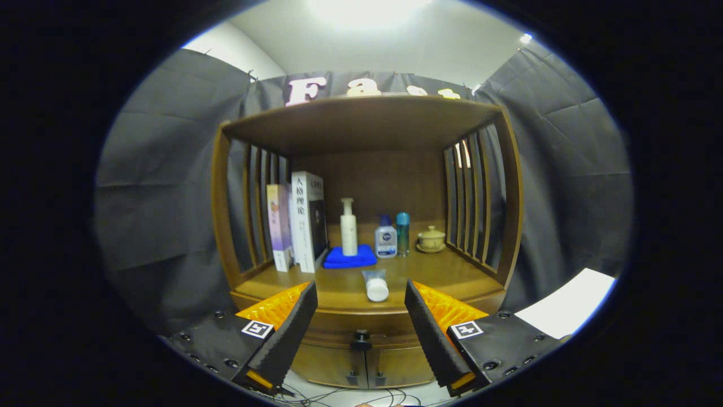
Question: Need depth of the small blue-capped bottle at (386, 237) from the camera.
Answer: 48.5 centimetres

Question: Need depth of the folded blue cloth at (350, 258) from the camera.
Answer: 44.4 centimetres

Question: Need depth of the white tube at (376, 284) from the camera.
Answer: 27.9 centimetres

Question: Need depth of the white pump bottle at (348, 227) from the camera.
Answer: 49.7 centimetres

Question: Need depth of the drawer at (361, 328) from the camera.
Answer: 25.1 centimetres

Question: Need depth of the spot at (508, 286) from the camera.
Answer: 24.1 centimetres

